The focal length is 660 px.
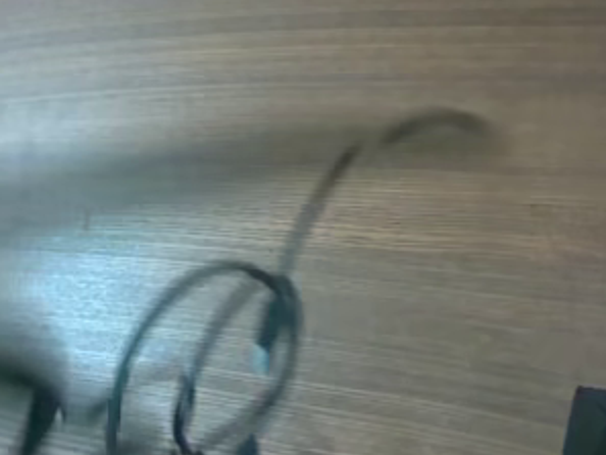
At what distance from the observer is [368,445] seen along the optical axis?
38.2 cm

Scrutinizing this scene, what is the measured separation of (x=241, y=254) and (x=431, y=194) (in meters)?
0.125

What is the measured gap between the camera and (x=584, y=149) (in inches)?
15.50

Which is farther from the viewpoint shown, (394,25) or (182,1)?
(182,1)

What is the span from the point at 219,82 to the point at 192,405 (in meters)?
0.218

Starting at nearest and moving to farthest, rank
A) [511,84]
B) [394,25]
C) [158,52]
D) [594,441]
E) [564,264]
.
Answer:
[594,441]
[564,264]
[511,84]
[394,25]
[158,52]

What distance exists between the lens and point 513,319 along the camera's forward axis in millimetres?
380

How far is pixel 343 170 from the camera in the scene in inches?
16.73

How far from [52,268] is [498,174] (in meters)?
0.303

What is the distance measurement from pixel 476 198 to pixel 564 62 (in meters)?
0.103

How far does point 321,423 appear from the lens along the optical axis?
15.38 inches

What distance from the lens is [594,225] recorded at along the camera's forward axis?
383mm

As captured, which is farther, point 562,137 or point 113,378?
point 113,378

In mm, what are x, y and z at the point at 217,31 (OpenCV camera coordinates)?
(-63, -144, 474)

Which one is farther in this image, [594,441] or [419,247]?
[419,247]

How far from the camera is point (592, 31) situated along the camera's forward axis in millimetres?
410

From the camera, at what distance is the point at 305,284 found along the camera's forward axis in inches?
16.25

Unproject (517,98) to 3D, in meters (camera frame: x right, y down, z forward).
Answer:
(0.131, -0.080, 0.411)

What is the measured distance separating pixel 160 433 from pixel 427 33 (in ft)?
1.007

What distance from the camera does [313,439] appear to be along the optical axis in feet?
1.277

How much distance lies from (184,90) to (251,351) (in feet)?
0.626

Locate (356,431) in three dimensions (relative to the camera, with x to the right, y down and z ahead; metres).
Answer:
(0.029, 0.114, 0.385)

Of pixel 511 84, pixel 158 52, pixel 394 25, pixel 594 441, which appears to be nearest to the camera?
pixel 594 441
